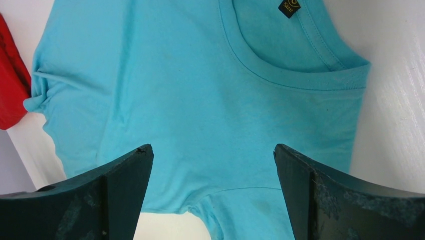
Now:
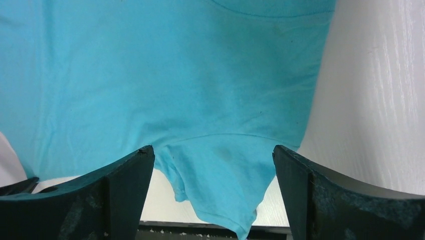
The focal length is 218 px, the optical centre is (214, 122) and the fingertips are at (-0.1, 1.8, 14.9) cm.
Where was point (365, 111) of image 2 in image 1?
[402, 174]
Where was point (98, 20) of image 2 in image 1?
[158, 84]
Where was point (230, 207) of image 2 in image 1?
out of view
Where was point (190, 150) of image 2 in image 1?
[230, 201]
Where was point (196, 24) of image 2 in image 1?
[241, 91]
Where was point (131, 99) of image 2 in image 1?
[178, 149]
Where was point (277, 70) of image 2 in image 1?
[315, 133]
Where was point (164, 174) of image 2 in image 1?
[203, 221]
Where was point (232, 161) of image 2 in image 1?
[271, 215]
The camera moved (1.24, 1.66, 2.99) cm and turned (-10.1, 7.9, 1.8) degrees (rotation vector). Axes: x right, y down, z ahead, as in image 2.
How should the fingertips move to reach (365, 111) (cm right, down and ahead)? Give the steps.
Match in image 1: (402, 174)
Lens distortion: too large to triangulate
Depth ≈ 18.5 cm
Right of the camera ≈ 13.0 cm
Down from the camera ≈ -0.9 cm
From the fingertips = (right, down, depth) - fingertips = (13.0, -0.9, 18.5) - (-0.1, 1.8, 14.9) = (13.1, -2.7, 3.6) cm
Between the fingers? no
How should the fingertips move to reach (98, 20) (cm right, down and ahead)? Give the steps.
Match in image 1: (158, 84)
Lens distortion: small, but the parallax is too slight for a reliable depth
Depth ≈ 23.9 cm
Right of the camera ≈ -12.9 cm
Down from the camera ≈ -11.4 cm
From the fingertips = (right, down, depth) - fingertips = (-12.9, -11.4, 23.9) - (-0.1, 1.8, 14.9) = (-12.8, -13.2, 9.0) cm
Between the fingers? no
